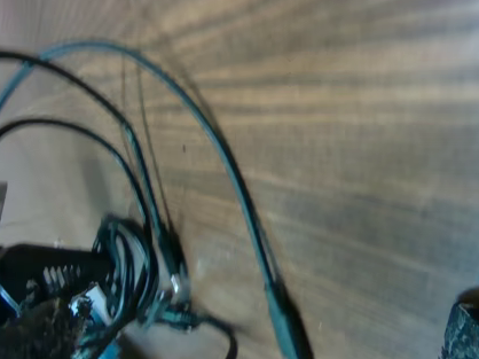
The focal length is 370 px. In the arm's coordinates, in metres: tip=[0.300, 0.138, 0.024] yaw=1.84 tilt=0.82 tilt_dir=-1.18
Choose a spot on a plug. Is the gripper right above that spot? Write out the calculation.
Plug: pixel (290, 334)
Where the gripper would land: (357, 253)
Error right in the picture: about -0.023 m
Error up in the picture: about -0.058 m
Picture right, in the arm's axes = (cos(yaw), sin(yaw)) = (cos(1.84), sin(1.84)) = (-0.266, 0.964)
Picture up, in the arm's axes = (-sin(yaw), cos(yaw)) = (-0.964, -0.266)
Move = error right * picture right + error up * picture up = -0.023 * (-0.266, 0.964) + (-0.058) * (-0.964, -0.266) = (0.062, -0.007) m
Goal = tip + move = (0.300, 0.138) + (0.062, -0.007) = (0.362, 0.131) m
Distance to move = sqrt(0.062^2 + (-0.007)^2) = 0.062 m
Lined up (within 0.02 m)? 0.062 >= 0.02, so no
